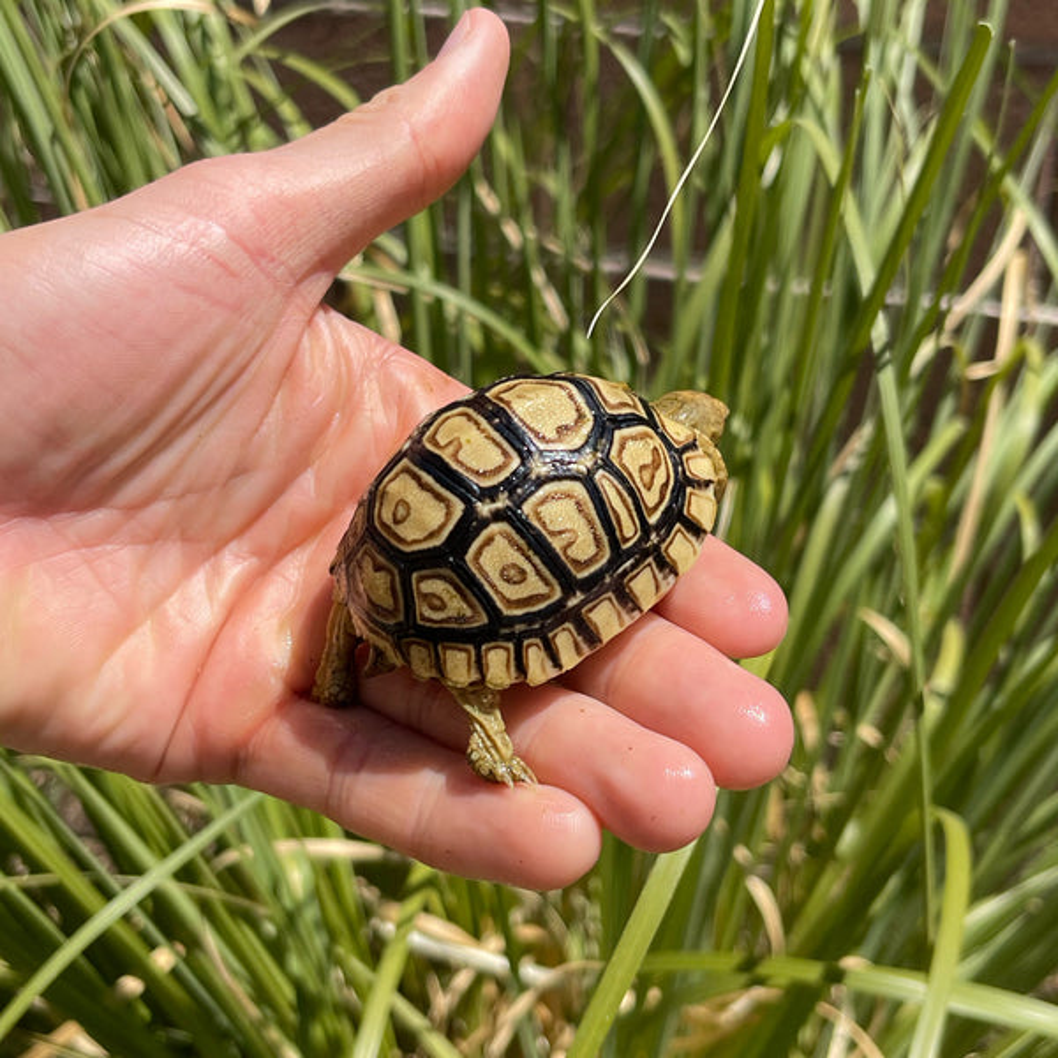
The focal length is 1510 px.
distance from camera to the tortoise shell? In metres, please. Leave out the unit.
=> 0.218
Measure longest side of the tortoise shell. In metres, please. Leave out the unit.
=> 0.062
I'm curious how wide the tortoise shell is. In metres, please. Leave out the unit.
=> 0.041
